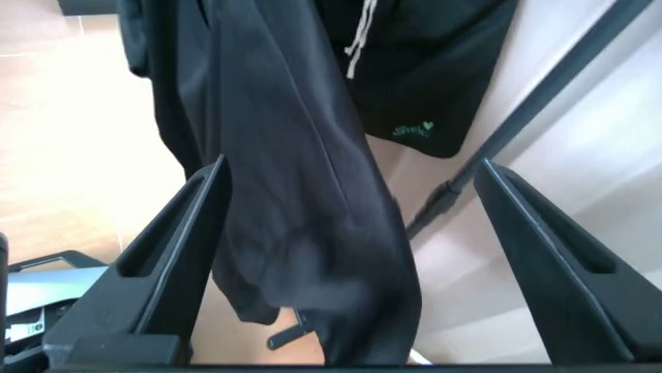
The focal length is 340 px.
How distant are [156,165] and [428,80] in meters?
1.089

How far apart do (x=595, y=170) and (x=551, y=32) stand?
0.239 meters

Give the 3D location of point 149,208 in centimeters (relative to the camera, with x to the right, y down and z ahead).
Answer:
(-64.5, 7.8, 119.5)

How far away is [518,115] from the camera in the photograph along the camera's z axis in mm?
376

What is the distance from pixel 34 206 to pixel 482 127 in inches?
54.45

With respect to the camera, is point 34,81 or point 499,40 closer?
point 499,40

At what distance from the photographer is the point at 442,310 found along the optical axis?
947 millimetres

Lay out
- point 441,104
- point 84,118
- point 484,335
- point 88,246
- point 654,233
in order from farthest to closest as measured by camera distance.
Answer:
point 84,118
point 88,246
point 484,335
point 441,104
point 654,233

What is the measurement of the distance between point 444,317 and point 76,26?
2000 millimetres

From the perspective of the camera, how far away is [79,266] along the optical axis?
845 mm

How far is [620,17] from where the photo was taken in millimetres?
285

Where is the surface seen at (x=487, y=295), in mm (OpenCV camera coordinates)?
(377, 258, 789)

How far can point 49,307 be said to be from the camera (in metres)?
0.774

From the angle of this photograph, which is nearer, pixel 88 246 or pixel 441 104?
pixel 441 104

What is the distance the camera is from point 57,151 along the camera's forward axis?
1221mm

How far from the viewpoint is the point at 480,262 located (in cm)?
79.8

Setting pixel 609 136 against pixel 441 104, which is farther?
pixel 441 104

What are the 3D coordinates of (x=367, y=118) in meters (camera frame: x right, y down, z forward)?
(0.086, -0.152, 0.746)

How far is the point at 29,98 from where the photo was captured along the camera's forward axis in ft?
4.275

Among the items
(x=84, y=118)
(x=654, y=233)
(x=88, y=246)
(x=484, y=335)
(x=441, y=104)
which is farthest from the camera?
(x=84, y=118)

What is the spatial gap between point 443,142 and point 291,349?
79.3 cm

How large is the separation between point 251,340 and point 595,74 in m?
1.079

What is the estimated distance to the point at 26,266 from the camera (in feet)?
2.667
